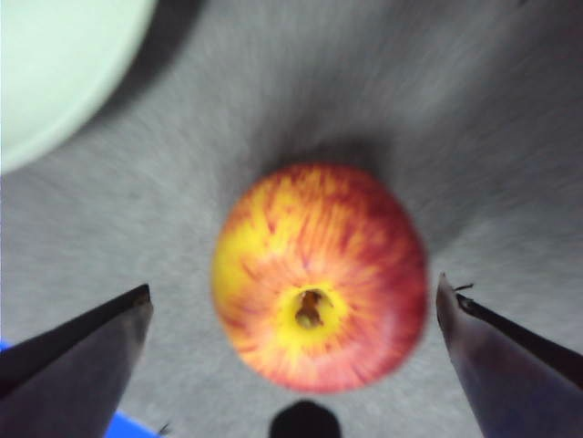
1. The spot at (55, 259) — depth?
181 mm.
2. How far is the spot at (411, 211) from where the picture was taken?
174 mm.
3. Looking at this photo, what's the depth of the spot at (432, 246)?
178 mm.
4. Which sits closer to the camera, the spot at (362, 115) or the spot at (266, 369), in this frame?
The spot at (266, 369).
5. does the spot at (343, 411) sit closer to the lens than the spot at (265, 163) does
No.
